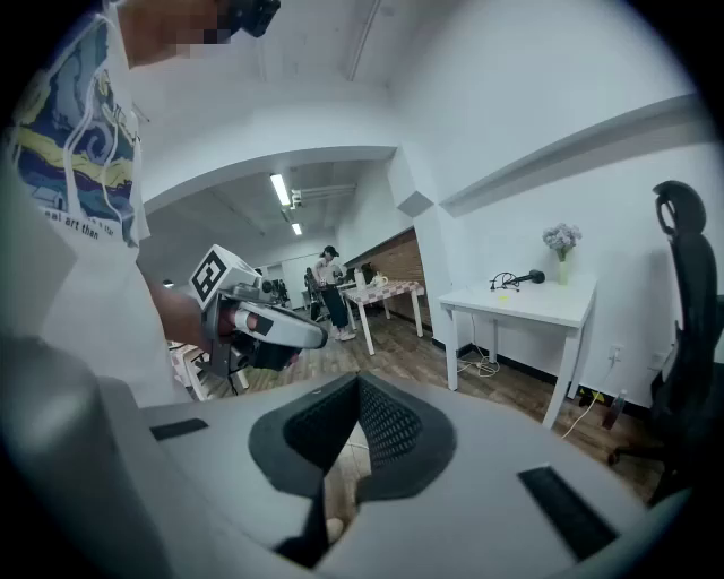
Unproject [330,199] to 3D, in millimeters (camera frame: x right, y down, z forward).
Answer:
(-883, -2509, 4479)

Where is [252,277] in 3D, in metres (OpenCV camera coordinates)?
(-0.159, -0.015, 0.223)

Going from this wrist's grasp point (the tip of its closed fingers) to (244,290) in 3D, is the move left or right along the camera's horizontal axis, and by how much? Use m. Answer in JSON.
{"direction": "left", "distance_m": 0.143}

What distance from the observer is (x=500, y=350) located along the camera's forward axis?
1.246 meters

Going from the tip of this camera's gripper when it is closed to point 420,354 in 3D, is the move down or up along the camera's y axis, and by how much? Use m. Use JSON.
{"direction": "down", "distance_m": 0.724}

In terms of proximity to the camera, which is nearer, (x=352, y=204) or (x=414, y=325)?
(x=414, y=325)

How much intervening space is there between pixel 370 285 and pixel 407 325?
0.965 m

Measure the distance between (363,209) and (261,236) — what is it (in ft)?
13.582

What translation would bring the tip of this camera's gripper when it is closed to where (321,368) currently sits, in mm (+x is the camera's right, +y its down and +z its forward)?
(-513, 984, 1953)

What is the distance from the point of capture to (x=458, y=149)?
1011mm

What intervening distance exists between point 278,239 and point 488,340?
6348 millimetres

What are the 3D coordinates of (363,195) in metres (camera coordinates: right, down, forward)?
(0.033, -1.929, 3.280)

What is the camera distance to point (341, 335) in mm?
2959

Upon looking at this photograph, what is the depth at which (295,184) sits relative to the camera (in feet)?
11.163

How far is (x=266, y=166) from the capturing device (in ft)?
4.230

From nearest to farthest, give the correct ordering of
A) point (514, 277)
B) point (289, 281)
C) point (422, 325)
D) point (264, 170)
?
point (514, 277) < point (264, 170) < point (422, 325) < point (289, 281)

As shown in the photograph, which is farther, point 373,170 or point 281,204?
point 281,204

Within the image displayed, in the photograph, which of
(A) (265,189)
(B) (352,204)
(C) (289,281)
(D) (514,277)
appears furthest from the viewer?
(C) (289,281)

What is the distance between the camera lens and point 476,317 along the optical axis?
146.7 cm

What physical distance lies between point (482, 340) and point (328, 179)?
13.575 ft

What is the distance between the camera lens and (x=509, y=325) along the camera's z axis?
3.728 feet

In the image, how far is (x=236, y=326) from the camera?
174 mm

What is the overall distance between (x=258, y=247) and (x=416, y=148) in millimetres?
5894

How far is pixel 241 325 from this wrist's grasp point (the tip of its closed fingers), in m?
0.149

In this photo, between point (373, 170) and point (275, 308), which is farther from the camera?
point (373, 170)

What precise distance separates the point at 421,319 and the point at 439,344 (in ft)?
2.216

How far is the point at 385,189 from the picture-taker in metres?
2.439
